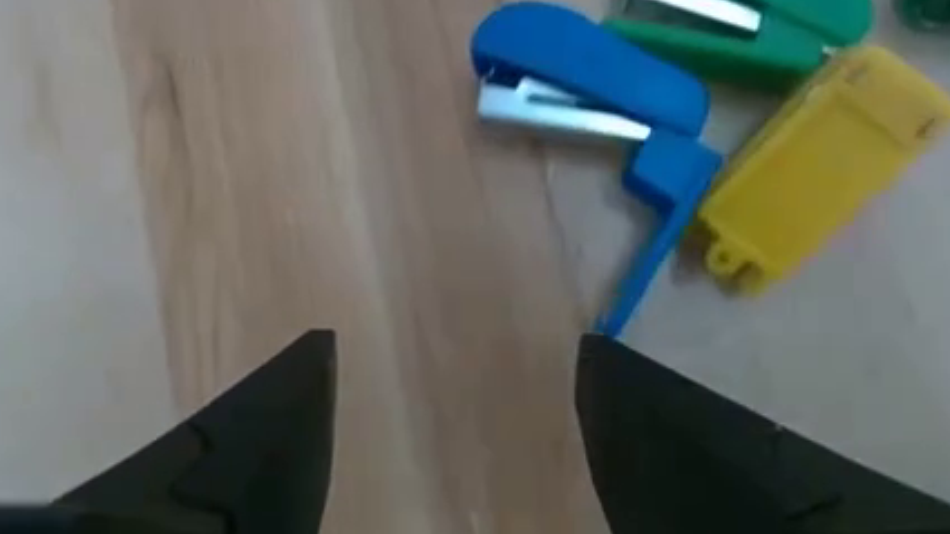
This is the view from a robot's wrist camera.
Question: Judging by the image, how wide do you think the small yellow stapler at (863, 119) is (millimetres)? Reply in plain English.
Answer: The width across the small yellow stapler at (863, 119) works out to 18 mm.

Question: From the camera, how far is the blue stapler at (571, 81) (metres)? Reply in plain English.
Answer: The estimated depth of the blue stapler at (571, 81) from the camera is 0.116 m.

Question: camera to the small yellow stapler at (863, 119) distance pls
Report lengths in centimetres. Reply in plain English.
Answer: The range from the camera to the small yellow stapler at (863, 119) is 10.3 cm.

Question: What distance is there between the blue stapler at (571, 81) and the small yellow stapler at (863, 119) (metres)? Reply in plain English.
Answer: The 3D distance between the blue stapler at (571, 81) and the small yellow stapler at (863, 119) comes to 0.042 m.

